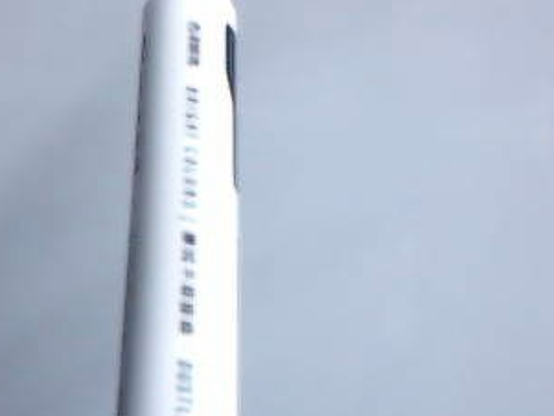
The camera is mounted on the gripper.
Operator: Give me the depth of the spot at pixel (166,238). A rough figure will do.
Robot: 103mm
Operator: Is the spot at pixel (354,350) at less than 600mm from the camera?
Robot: yes
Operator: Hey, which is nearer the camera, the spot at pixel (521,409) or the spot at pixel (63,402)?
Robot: the spot at pixel (521,409)
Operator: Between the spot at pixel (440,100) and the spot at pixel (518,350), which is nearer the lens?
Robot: the spot at pixel (440,100)
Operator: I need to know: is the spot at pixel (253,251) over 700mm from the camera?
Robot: no
